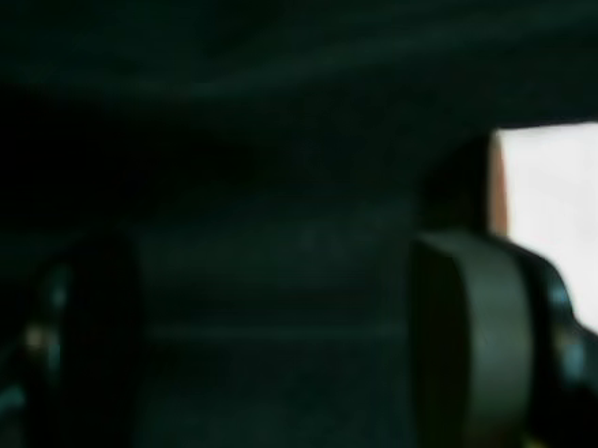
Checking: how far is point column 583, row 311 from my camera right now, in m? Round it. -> ~0.19 m
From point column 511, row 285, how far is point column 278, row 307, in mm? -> ~126 mm
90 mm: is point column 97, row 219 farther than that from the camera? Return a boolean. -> true
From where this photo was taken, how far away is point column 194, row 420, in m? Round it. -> ~0.21 m
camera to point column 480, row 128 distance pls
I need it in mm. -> ~203 mm
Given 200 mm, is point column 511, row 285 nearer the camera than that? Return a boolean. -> true
